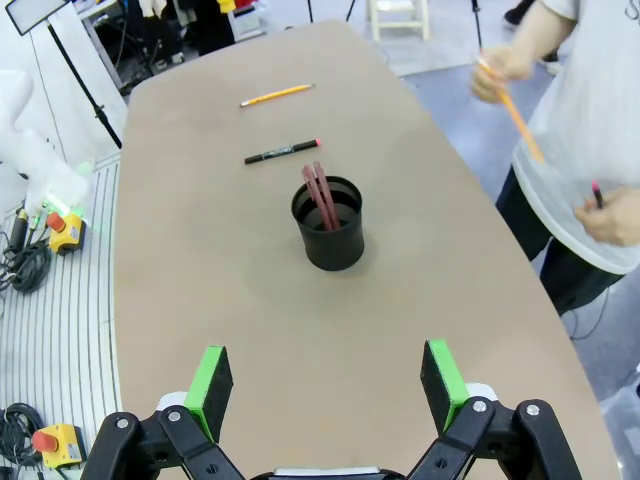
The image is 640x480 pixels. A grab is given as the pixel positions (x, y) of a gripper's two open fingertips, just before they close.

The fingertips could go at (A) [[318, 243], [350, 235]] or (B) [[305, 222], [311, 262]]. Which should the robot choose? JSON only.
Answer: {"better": "B", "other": "too_narrow"}

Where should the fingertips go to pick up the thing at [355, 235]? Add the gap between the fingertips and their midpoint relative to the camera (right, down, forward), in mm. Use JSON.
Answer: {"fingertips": [[300, 247], [368, 231]], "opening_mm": 84, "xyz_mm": [17, -10, 433]}

